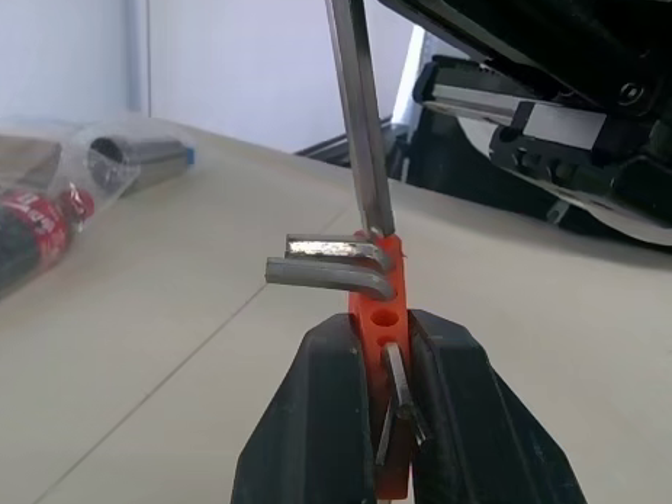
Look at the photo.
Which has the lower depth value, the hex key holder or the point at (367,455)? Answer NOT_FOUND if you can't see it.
point at (367,455)
